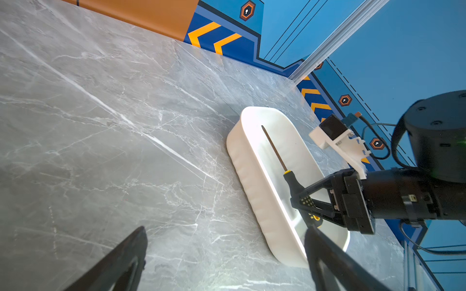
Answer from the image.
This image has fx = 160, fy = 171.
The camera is 20.7 centimeters above the work surface.
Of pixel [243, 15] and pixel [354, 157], pixel [243, 15] is lower.
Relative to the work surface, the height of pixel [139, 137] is 0.0 centimeters.
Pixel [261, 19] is 11.2 centimeters above the work surface.
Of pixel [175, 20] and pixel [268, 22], pixel [175, 20] is lower.
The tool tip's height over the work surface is 11.8 centimeters.
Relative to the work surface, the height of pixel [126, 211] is 0.0 centimeters.
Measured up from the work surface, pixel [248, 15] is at 10.3 centimeters.
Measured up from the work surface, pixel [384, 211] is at 13.7 centimeters.
